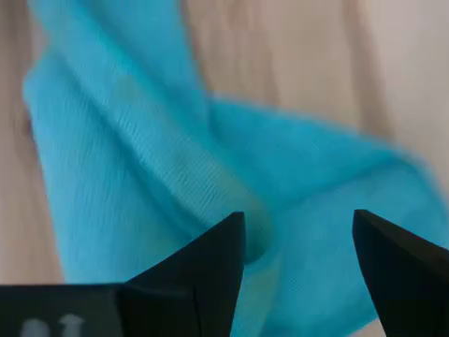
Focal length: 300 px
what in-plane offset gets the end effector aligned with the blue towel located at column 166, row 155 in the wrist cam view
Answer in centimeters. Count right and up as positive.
-6.3, +1.0

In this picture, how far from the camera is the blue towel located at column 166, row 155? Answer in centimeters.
15.5

